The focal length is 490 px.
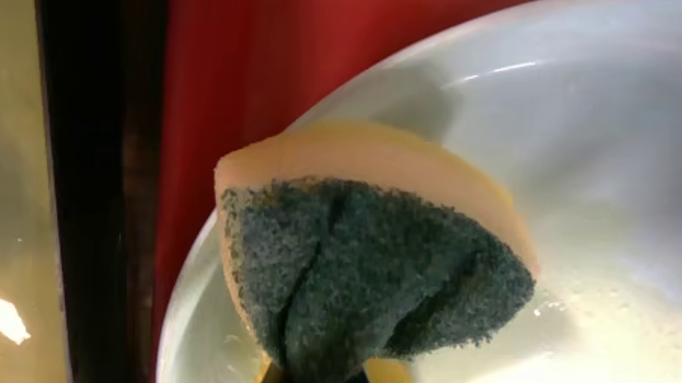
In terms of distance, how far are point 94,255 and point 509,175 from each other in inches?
3.90

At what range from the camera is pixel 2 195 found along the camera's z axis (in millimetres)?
113

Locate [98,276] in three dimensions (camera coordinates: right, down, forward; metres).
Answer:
(-0.060, 0.021, 0.118)

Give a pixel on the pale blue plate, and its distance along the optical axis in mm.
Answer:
(622, 151), 108 mm

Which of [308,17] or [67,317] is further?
[67,317]

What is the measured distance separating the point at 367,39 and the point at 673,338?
106mm

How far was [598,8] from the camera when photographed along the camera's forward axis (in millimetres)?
94

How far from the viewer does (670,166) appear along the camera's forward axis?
10.9cm

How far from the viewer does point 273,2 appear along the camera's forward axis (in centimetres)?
9.9

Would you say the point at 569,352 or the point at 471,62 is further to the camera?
the point at 569,352

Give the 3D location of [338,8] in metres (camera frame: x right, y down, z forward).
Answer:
(-0.001, -0.037, 0.100)

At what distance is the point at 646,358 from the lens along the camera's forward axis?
0.127 meters

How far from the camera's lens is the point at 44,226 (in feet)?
0.380

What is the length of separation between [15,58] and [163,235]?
0.050 meters

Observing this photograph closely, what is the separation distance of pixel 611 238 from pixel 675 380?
4.8cm

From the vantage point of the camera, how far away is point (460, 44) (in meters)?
0.097

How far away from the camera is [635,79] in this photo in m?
0.102
